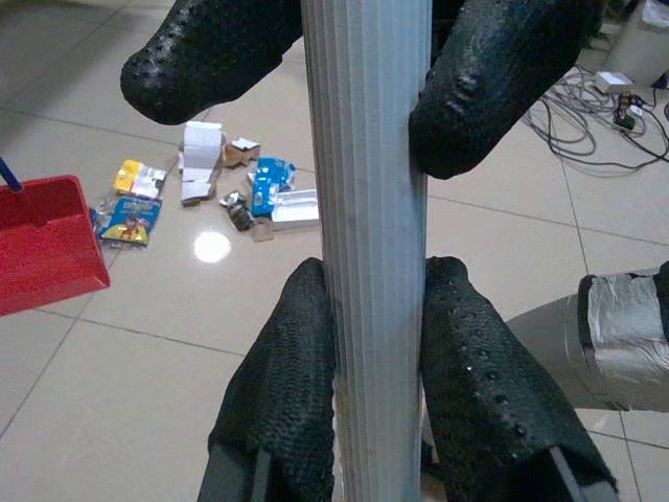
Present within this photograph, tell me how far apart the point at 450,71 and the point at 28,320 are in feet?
3.434

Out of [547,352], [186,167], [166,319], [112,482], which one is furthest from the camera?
[186,167]

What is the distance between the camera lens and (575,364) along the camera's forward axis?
0.301 metres

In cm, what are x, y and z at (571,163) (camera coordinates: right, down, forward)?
(77.0, -27.7, 138.4)

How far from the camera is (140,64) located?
0.319 ft

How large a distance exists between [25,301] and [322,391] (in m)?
1.056

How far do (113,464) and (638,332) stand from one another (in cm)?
81.8

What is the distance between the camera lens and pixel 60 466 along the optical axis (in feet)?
2.379

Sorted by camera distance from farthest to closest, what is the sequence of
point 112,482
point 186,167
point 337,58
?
point 186,167, point 112,482, point 337,58

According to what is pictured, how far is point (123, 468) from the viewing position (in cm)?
73.5

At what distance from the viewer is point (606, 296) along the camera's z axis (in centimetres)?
29.2

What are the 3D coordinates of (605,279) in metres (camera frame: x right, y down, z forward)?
(0.194, 0.023, 0.303)

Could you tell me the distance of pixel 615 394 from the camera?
28.4 centimetres

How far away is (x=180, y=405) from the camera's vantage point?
0.809m

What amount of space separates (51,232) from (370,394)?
112.1 cm

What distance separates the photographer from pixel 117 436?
76.3cm

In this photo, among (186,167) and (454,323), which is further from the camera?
(186,167)

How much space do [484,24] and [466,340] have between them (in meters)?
0.055

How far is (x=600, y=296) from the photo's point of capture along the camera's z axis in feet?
0.968

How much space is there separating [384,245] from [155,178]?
1144 millimetres

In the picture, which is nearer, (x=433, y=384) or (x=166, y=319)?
(x=433, y=384)

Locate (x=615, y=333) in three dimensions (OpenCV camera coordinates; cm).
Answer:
(18.2, 5.6, 27.5)

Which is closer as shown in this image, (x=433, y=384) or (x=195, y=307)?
(x=433, y=384)
